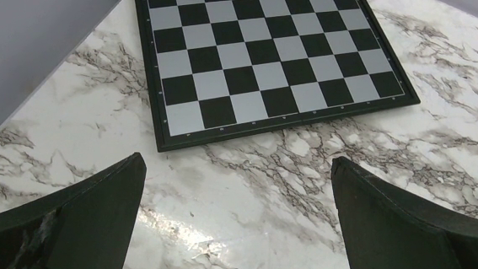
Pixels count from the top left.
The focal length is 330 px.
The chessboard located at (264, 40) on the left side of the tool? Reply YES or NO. NO
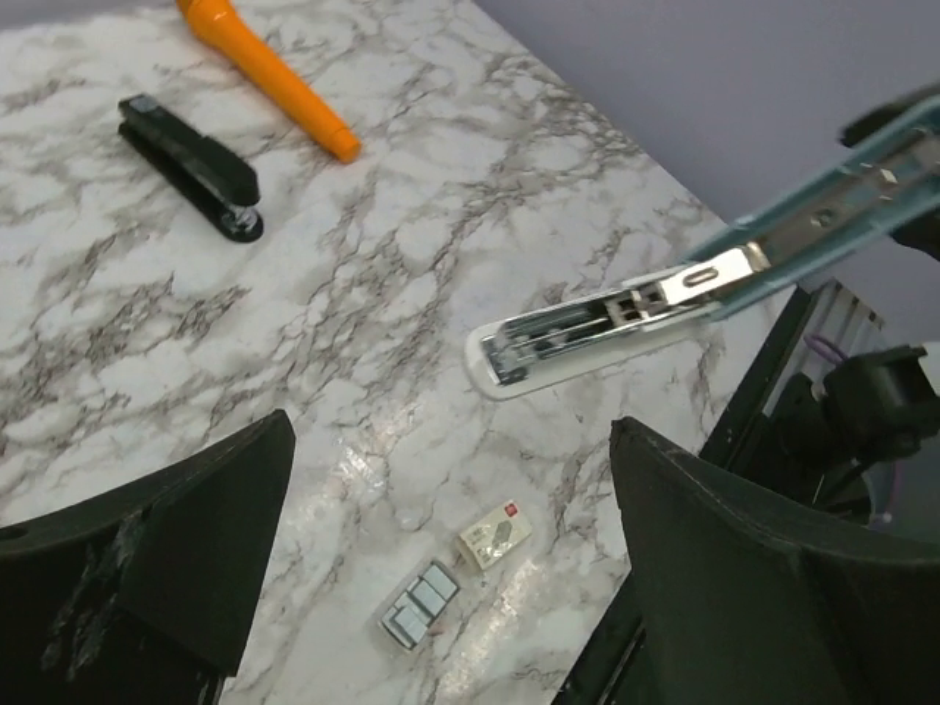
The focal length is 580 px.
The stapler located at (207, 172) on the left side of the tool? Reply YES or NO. YES
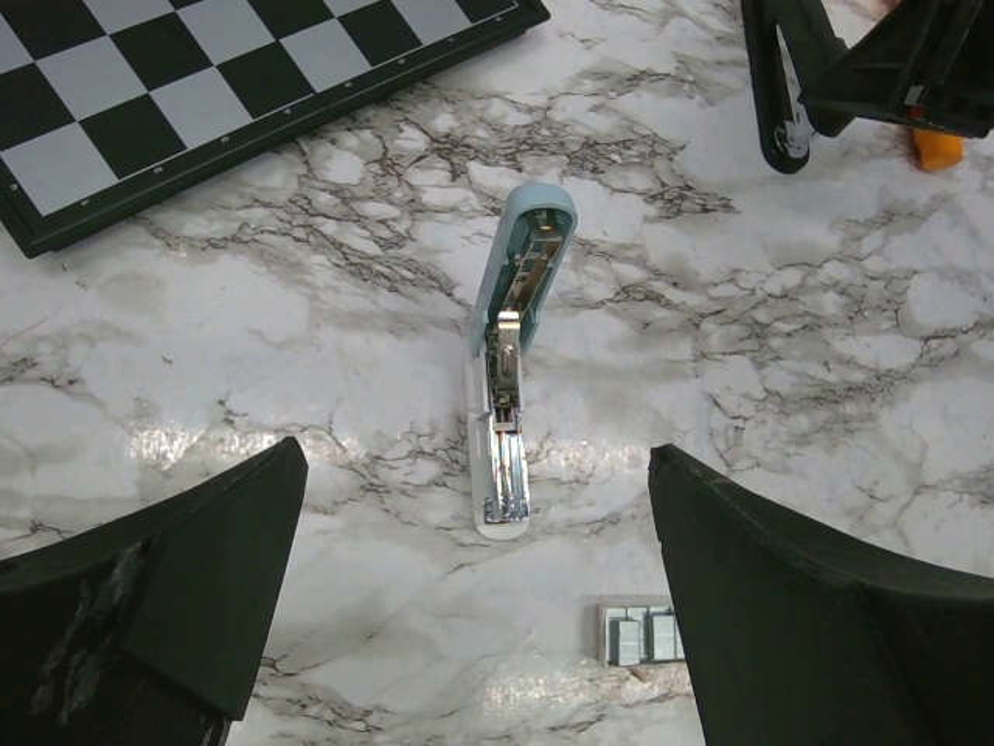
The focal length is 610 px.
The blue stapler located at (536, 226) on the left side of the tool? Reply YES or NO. NO
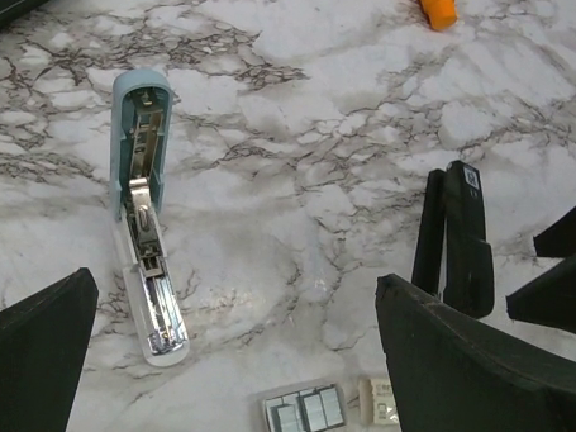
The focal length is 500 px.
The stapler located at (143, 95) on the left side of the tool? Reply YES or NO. YES
